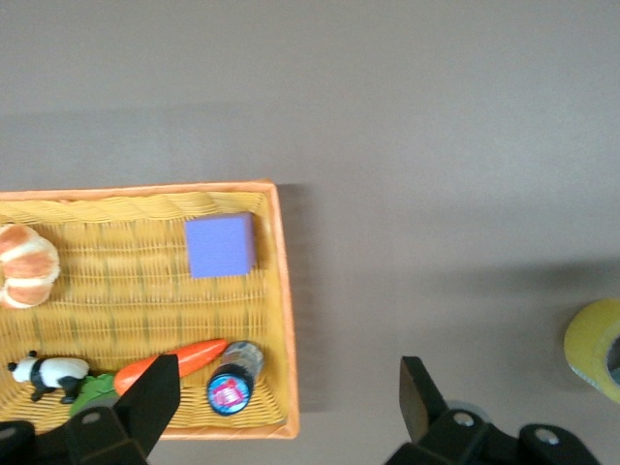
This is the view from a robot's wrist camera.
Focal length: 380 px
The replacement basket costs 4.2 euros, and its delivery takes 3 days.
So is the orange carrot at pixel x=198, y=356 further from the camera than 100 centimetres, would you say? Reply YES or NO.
NO
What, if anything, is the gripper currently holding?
The gripper is open and does not appear to be holding anything.
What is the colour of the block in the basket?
Bluish purple
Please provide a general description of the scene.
A yellow woven basket on a grey surface contains a bread roll, a block, a panda figurine, a carrot and a small jar with a dark lid. A yellow roll that resembles tape lies at the right edge of the view. Two black gripper fingers are visible along the bottom.
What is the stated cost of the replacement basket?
4.2 euros
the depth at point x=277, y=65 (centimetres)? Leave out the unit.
42.9
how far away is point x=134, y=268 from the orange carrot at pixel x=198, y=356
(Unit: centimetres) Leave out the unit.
13.2
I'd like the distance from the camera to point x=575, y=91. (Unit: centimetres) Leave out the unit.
42.5
